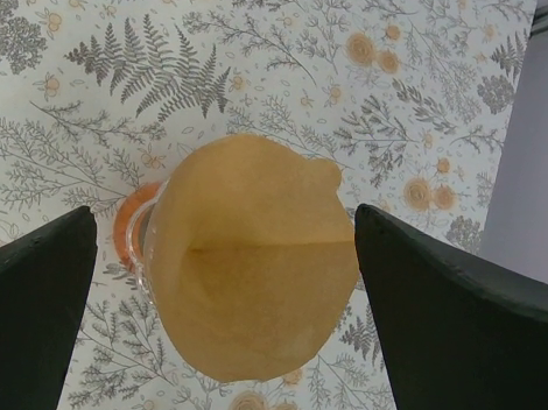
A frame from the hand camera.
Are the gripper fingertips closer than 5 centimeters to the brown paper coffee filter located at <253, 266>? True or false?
false
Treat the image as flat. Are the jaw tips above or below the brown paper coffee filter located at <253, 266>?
above
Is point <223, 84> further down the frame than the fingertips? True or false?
false
